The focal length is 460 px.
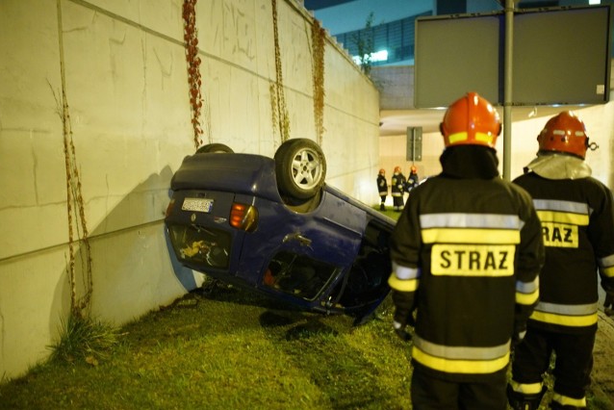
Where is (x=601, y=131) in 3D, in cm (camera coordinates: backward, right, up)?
(-2050, 1312, 327)

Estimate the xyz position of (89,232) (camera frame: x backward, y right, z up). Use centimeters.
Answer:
(-375, -177, -22)

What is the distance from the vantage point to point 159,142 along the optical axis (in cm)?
465

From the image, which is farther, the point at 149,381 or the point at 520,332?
the point at 149,381

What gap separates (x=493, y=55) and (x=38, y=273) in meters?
3.87

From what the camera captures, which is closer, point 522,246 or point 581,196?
point 522,246

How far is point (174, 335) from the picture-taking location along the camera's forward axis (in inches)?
158

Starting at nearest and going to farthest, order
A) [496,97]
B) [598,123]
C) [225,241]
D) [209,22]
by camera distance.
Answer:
1. [225,241]
2. [496,97]
3. [209,22]
4. [598,123]

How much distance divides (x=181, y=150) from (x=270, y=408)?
3.03 meters

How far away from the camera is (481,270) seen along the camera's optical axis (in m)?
2.00

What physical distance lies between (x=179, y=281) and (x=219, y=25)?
318cm

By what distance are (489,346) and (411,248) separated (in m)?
0.54

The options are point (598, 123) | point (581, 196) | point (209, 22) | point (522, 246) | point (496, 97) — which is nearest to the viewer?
point (522, 246)

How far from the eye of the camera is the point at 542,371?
2.77 metres

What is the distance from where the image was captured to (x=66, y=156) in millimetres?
3489

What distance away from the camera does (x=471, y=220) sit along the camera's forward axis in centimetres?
199

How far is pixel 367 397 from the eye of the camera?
10.2 feet

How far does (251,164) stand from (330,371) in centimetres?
165

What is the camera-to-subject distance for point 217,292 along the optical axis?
525cm

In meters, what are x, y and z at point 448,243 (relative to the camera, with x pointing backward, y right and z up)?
(-2.01, 0.62, -0.17)

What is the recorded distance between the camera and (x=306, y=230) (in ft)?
10.6

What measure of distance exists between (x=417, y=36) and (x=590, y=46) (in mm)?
1334
